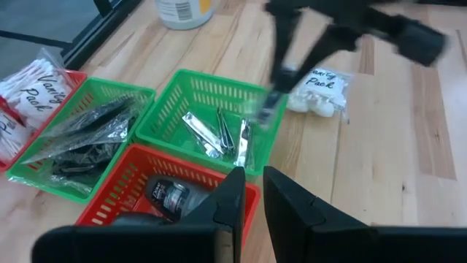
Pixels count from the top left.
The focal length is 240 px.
The left/right gap between the gripper fingers and the green basket near <99, 90> measures 0.202 m left.
The gap from the gripper tips to the red basket near <143, 161> is around 0.199 m.
